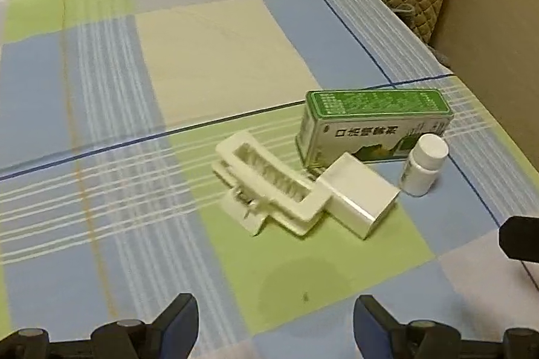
right or left: to end up in the horizontal centre of the frame, which way does the green medicine box located at (376,124) move?
Answer:
left
To reach the small white box located at (364,197), which way would the white plastic clip need to slide across the image, right or left?
Answer:
right
The gripper's maximum opening is 3.3 centimetres. Is the small white box located at (364,197) narrow enough to go between the fingers?
Answer:
no
With the white plastic clip as reference, answer right or left: where is the white bottle in the image?
Answer:
right
With respect to the image's vertical axis, is the green medicine box located at (376,124) displaced down or up from the small white box located at (364,197)?
Answer:
up
Please state whether the white plastic clip is down or up from the green medicine box located at (376,124) in the image frame.
Answer:
down
